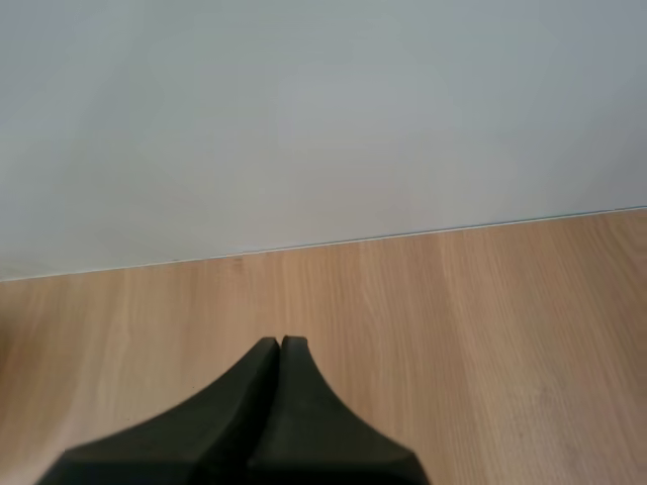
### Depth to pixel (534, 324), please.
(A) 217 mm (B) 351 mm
(B) 351 mm

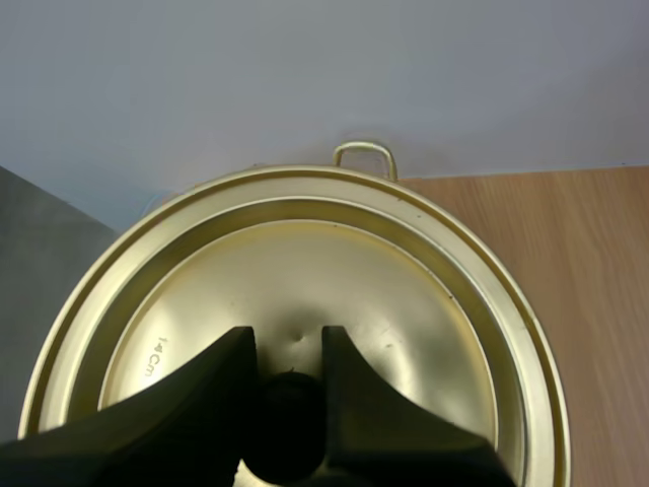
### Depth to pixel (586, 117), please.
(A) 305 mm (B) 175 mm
(A) 305 mm

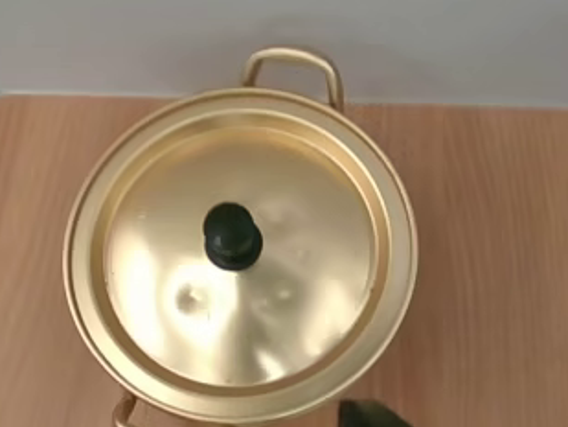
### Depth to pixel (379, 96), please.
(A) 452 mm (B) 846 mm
(A) 452 mm

